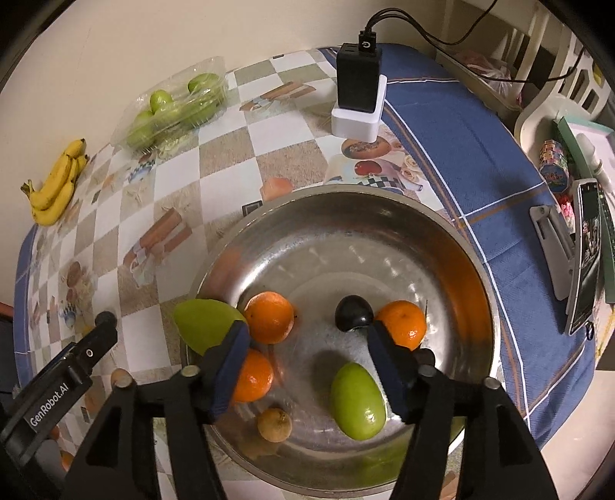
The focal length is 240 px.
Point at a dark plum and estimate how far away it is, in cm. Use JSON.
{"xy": [354, 312], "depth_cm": 15.4}
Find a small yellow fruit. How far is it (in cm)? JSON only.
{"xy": [274, 425], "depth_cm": 13.8}
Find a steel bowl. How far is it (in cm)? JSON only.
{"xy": [346, 239], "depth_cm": 18.7}
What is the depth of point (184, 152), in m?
0.248
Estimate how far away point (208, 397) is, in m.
0.062
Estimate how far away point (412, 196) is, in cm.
19.5
